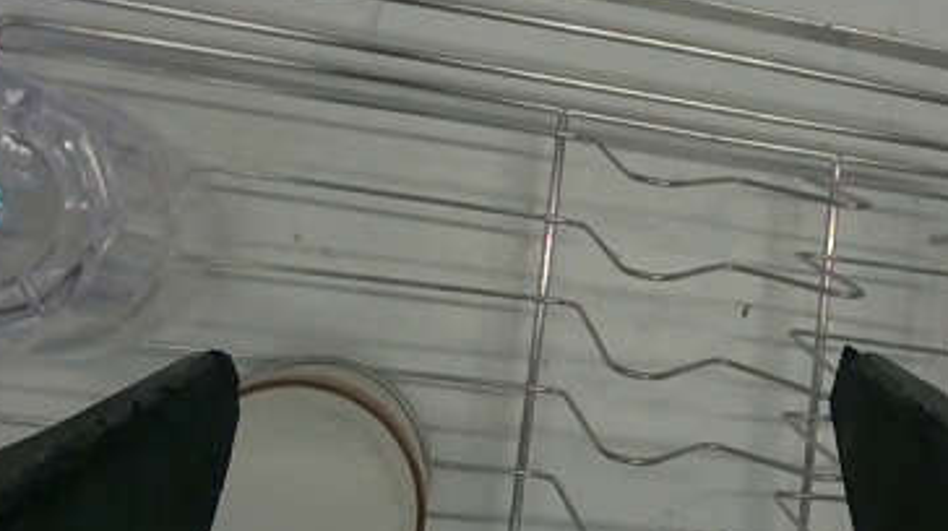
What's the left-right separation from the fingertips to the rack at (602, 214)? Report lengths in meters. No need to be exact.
right by 0.02

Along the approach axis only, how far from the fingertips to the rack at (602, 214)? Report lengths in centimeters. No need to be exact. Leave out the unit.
20

